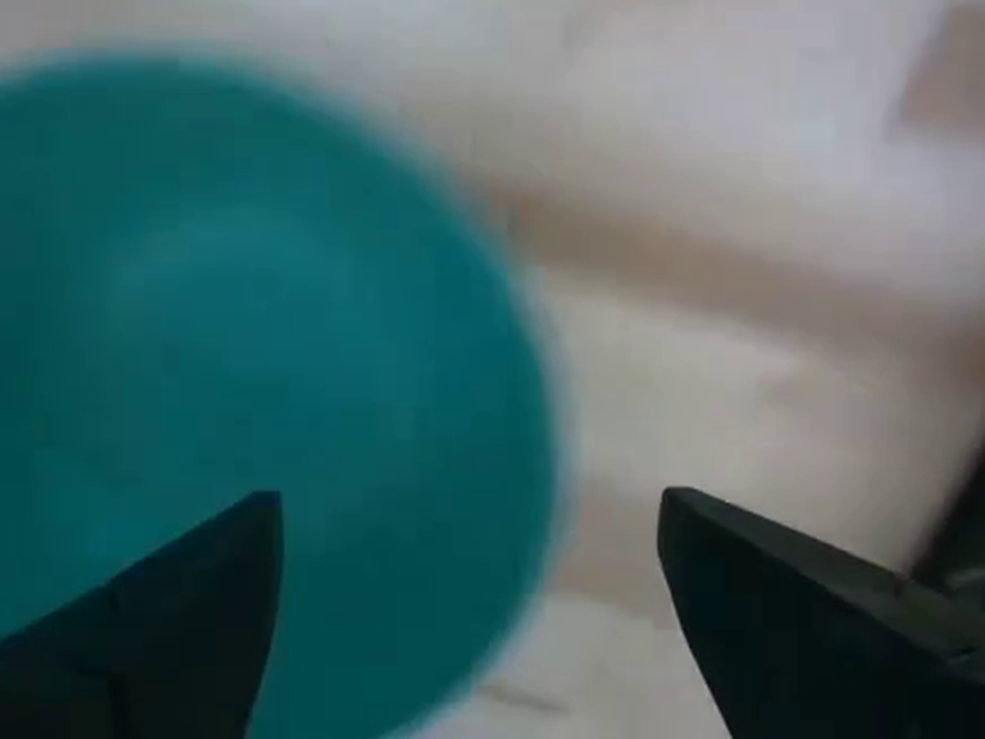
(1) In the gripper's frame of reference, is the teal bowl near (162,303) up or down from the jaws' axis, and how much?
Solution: 0.7 centimeters up
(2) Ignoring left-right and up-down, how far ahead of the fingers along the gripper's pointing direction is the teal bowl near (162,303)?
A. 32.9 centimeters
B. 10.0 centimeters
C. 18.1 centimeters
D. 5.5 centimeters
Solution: B
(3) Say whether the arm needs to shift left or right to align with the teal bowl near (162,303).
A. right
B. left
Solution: B
